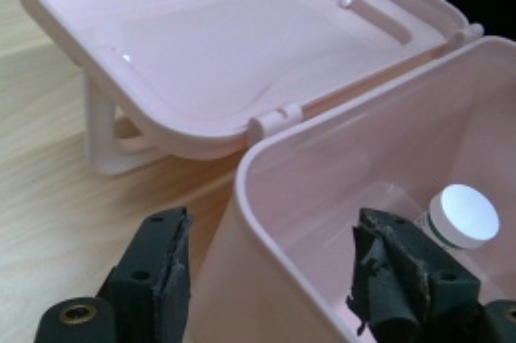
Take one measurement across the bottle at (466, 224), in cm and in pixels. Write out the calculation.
Physical size ≈ 4.0 cm
Endpoints: (436, 194), (485, 243)
Size in the image = sqrt((485 - 436)^2 + (243 - 194)^2) = 69 px
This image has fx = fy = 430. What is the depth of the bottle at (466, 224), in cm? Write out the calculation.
Distance = focal length * physical size / size in the image = 430 * 4.0 / 69 = 24.9 cm
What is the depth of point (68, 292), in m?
0.231
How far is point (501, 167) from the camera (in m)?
0.274
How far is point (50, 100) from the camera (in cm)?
29.3
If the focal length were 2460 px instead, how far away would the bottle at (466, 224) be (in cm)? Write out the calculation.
Distance = focal length * physical size / size in the image = 2460 * 4.0 / 69 = 142.6 cm
